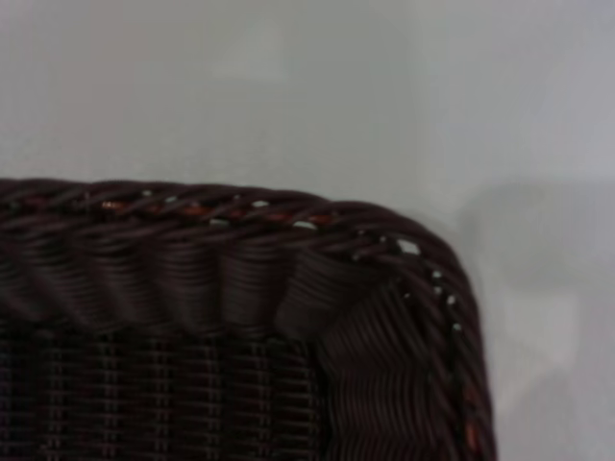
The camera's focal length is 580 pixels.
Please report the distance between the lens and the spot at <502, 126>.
It's 30.0 centimetres away.
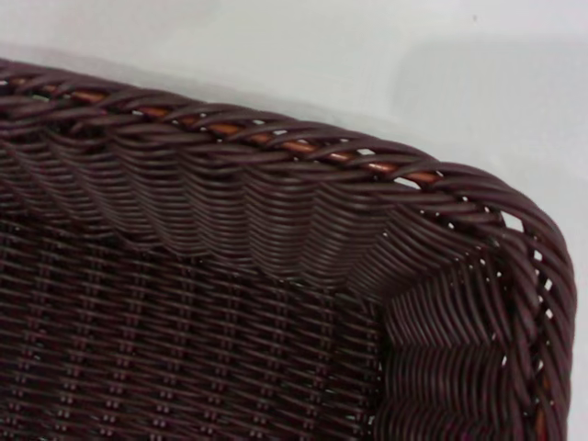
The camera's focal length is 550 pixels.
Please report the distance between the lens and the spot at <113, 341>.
It's 25.1 centimetres away.
